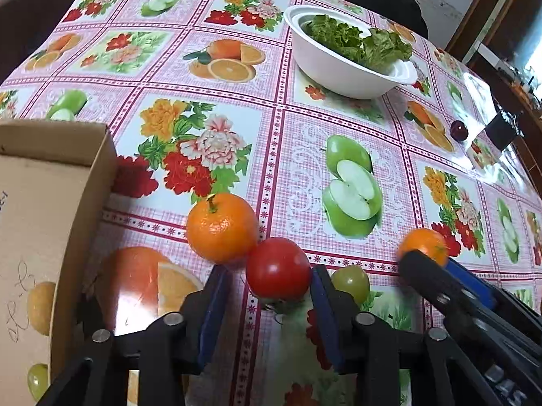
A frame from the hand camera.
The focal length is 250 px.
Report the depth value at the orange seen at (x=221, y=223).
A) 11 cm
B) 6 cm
A) 11 cm
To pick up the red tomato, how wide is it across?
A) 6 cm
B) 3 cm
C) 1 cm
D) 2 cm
B) 3 cm
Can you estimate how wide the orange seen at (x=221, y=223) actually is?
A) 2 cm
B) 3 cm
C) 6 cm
B) 3 cm
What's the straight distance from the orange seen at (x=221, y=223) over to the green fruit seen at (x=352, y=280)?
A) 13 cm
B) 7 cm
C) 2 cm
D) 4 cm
B) 7 cm
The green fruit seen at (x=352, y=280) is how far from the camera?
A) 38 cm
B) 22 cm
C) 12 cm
C) 12 cm
